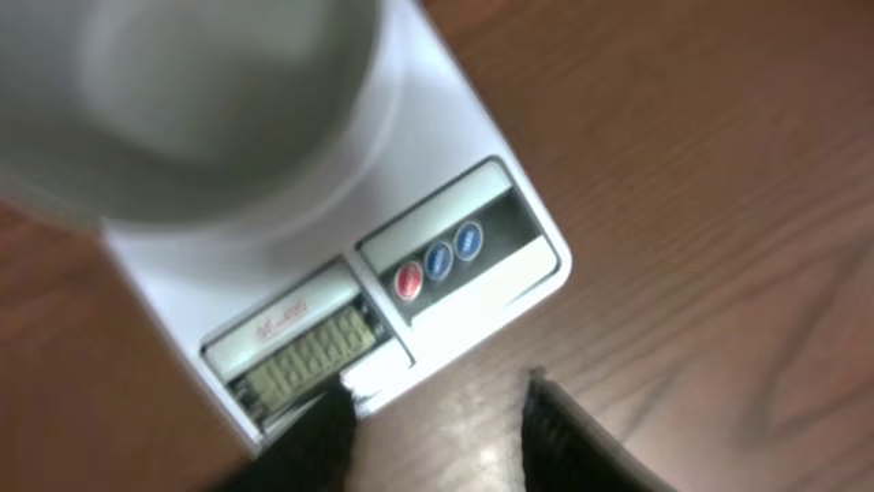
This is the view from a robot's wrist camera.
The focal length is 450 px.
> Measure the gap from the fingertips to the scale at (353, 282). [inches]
I estimate 3.5 in.
